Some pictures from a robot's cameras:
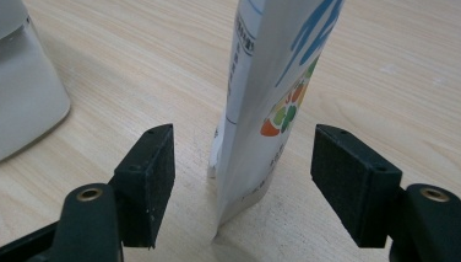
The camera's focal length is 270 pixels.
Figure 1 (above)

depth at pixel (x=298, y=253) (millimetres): 140
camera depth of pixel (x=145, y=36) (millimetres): 239
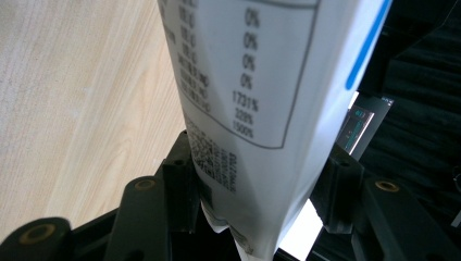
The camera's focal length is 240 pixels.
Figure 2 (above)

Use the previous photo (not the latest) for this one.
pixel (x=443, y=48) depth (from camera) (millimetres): 282
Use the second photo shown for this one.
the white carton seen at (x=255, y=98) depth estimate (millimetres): 48
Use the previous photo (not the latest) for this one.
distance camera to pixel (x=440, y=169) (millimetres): 183
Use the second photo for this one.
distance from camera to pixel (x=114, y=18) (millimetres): 172
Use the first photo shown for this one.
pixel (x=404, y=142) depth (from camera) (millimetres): 194
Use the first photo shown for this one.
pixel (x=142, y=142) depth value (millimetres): 84
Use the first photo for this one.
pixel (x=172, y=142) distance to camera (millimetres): 96
